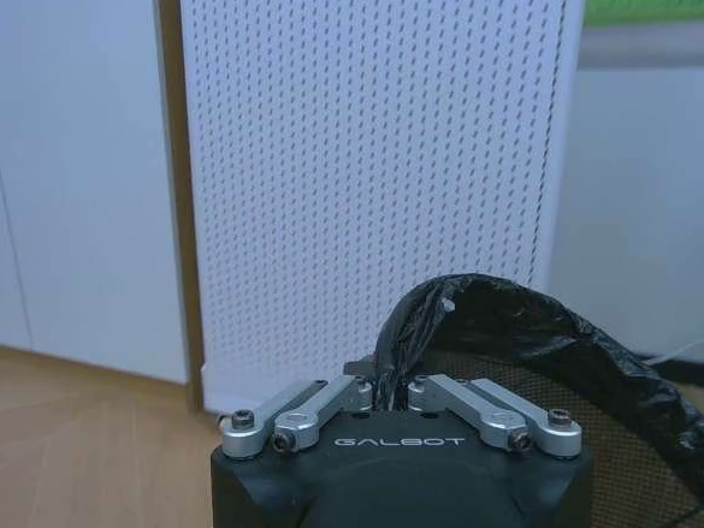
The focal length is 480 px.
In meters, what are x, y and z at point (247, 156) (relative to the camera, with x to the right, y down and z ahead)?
(-0.158, -0.162, 0.720)

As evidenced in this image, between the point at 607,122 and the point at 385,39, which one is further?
the point at 607,122

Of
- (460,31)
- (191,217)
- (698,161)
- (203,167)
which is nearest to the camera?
(460,31)

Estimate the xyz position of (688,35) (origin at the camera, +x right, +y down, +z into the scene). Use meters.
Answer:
(0.670, -0.455, 0.921)

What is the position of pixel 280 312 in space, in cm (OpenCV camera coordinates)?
(-11.5, 7.9, 77.3)

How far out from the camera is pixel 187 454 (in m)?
0.845

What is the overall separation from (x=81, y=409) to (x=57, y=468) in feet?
0.580

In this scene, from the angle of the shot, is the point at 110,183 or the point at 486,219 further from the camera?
the point at 110,183

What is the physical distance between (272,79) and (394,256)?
1.005ft

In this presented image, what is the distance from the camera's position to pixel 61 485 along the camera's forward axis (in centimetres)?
76.9

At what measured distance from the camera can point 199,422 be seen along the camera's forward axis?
0.929m

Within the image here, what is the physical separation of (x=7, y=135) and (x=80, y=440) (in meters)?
0.589

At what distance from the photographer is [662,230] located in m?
1.025

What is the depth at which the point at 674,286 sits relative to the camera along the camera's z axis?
1.045 meters

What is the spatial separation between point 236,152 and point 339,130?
0.172 m

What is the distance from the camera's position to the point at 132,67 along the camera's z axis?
0.771 meters

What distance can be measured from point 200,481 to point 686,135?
1.150 metres

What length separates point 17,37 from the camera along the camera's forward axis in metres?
0.833

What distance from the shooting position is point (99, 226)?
2.907ft

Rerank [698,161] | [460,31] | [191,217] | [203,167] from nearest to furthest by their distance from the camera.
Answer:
[460,31] → [203,167] → [191,217] → [698,161]

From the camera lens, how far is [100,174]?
33.62 inches

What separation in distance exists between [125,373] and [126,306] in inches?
6.34
